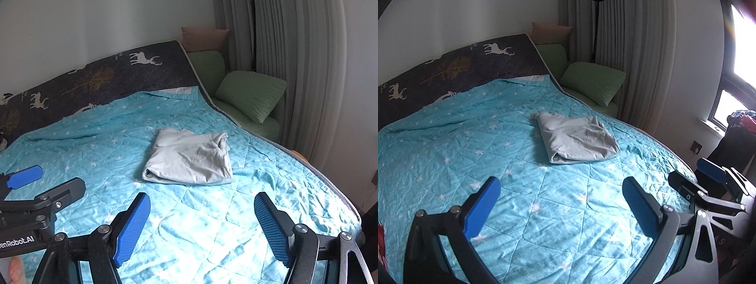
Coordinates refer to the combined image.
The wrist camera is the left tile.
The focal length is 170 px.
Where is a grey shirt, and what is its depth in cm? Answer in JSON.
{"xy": [189, 156], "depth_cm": 42.2}
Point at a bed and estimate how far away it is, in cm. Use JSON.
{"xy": [201, 245], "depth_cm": 23.7}
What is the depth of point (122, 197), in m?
0.316
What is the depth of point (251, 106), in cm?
90.7
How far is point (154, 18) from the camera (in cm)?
110.8
